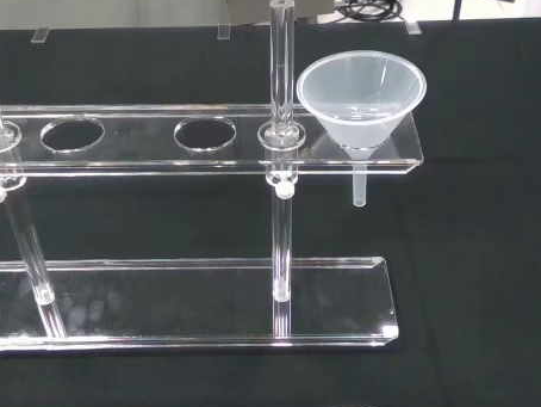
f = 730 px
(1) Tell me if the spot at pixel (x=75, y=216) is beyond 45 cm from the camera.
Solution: yes
